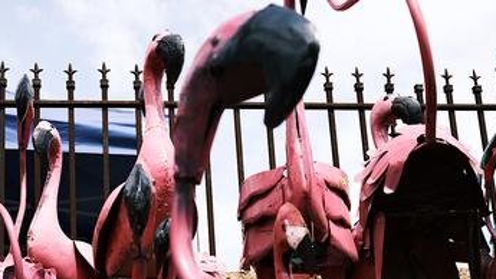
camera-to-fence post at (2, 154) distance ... 13ft
